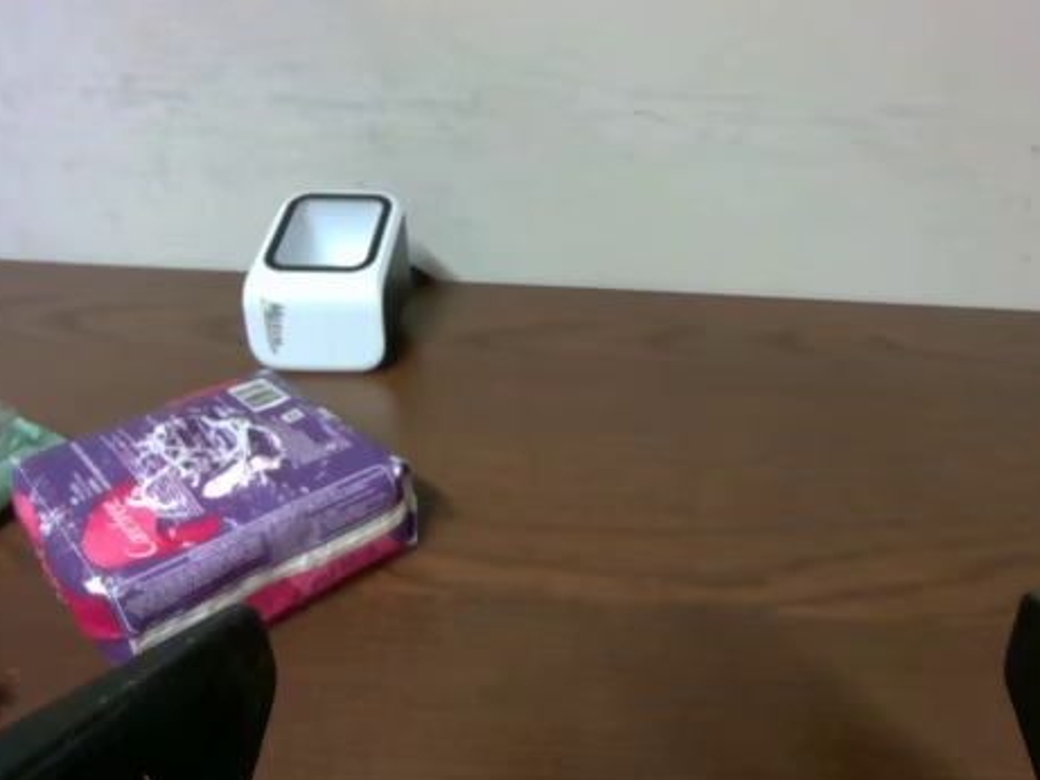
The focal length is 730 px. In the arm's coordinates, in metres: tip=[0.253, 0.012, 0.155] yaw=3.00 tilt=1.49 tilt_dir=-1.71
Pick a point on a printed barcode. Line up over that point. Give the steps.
Printed barcode: at (260, 395)
Where the gripper would land: below the image
Offset right in the image: about -0.178 m
Offset up in the image: about 0.240 m
Image right, in the arm's axes = (cos(yaw), sin(yaw)) = (cos(3.00), sin(3.00)) = (-0.990, 0.141)
Image up, in the arm's axes = (-sin(yaw), cos(yaw)) = (-0.141, -0.990)
Move = offset right * image right + offset up * image up = -0.178 * (-0.990, 0.141) + 0.240 * (-0.141, -0.990) = (0.142, -0.263) m
Goal = tip + move = (0.253, 0.012) + (0.142, -0.263) = (0.395, -0.251) m
Length of the move = sqrt(0.142^2 + (-0.263)^2) = 0.299 m
Lined up already (within 0.02 m)? 0.299 >= 0.02, so no
